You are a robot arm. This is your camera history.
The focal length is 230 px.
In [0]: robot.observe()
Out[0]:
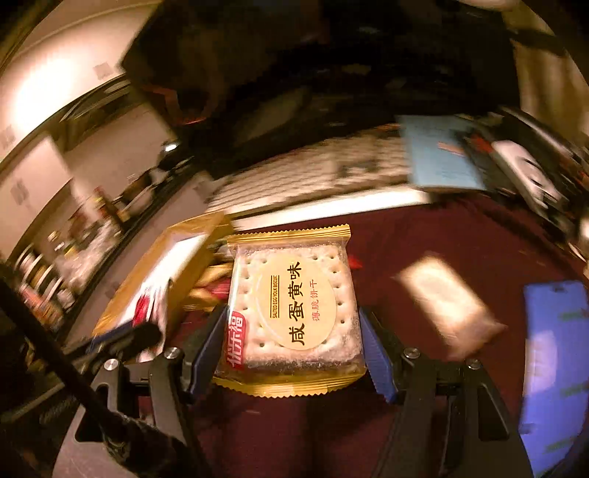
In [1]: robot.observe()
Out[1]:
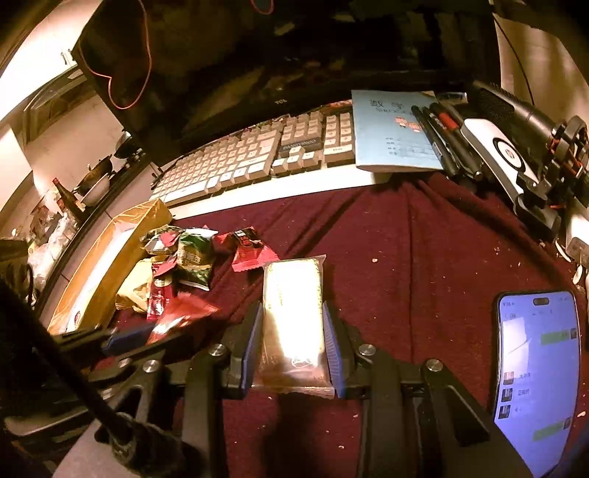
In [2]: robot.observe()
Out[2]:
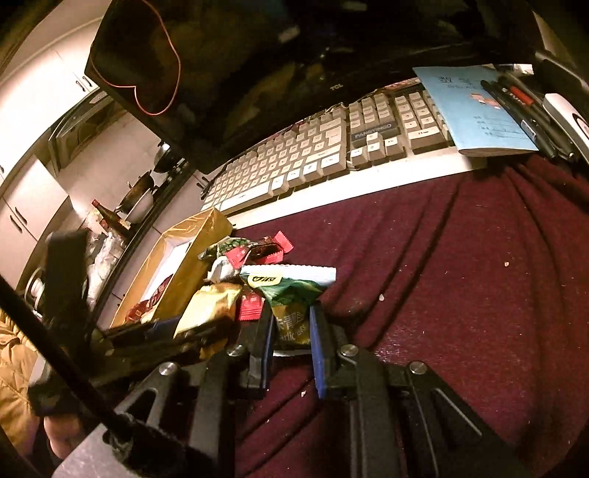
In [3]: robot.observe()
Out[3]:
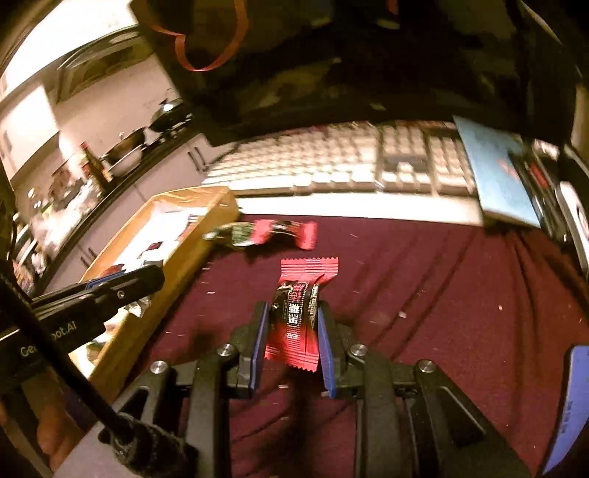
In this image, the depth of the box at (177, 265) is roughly 21.3 centimetres.
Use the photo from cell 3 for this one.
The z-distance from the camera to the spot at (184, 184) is 106.1 centimetres.
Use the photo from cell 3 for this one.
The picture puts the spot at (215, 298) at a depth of 20.5 centimetres.
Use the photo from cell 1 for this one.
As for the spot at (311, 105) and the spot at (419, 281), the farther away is the spot at (311, 105).
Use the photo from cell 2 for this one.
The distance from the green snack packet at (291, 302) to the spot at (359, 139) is 19.2 centimetres.
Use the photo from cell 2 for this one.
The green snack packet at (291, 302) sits 11.2 centimetres from the camera.
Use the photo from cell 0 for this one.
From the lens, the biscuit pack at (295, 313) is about 10.7 centimetres away.
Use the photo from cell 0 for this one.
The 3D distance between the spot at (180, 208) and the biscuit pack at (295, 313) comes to 120.8 centimetres.
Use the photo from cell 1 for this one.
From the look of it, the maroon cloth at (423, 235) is 14.1 centimetres from the camera.
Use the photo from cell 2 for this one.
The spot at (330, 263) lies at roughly 17.0 centimetres from the camera.
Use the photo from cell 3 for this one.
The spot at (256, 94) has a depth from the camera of 30.8 centimetres.
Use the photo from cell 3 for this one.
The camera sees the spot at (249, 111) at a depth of 34.0 centimetres.
